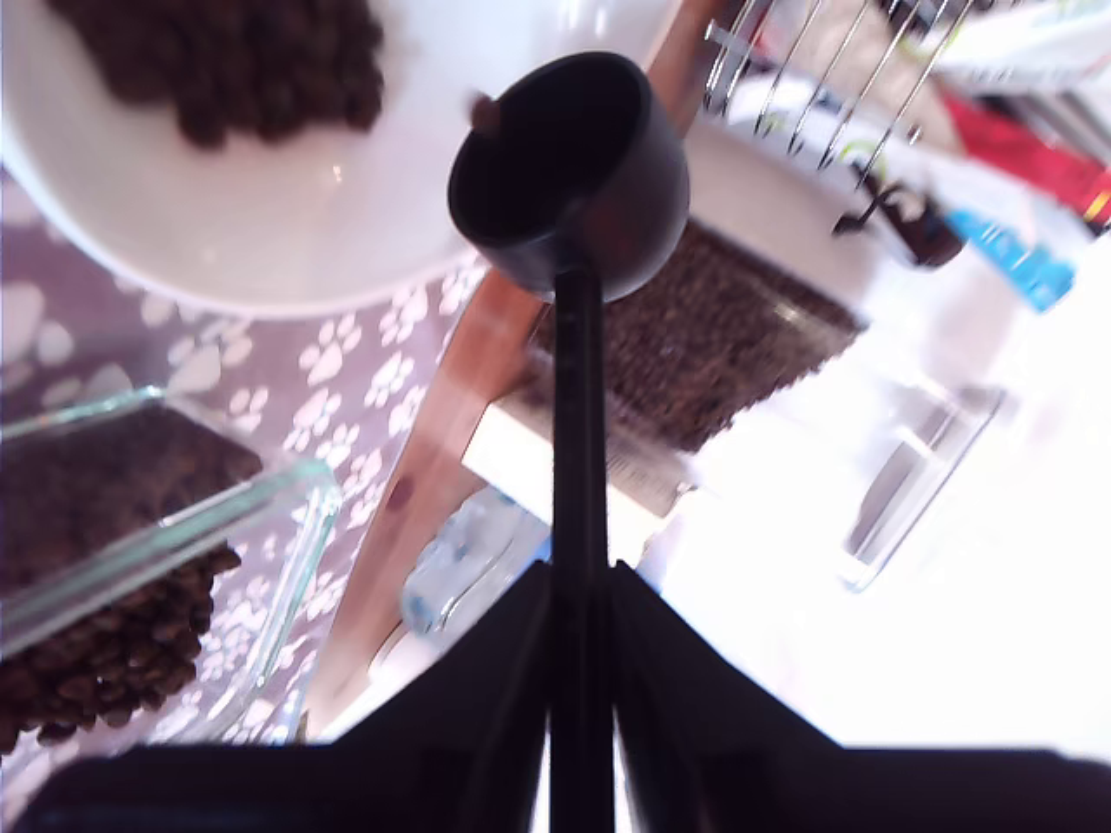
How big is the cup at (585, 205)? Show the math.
Real size: about 5.0 cm
Edges: (509, 88), (639, 287)
Size in pixels = sqrt((639 - 509)^2 + (287 - 88)^2) = 238 px
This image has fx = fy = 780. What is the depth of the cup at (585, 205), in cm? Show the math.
Distance = focal length * real size / size in pixels = 780 * 5.0 / 238 = 16.4 cm
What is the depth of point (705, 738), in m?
0.078
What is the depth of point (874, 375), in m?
0.553
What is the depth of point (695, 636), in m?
0.102
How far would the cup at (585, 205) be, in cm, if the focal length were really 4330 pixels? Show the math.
Distance = focal length * real size / size in pixels = 4330 * 5.0 / 238 = 91.0 cm
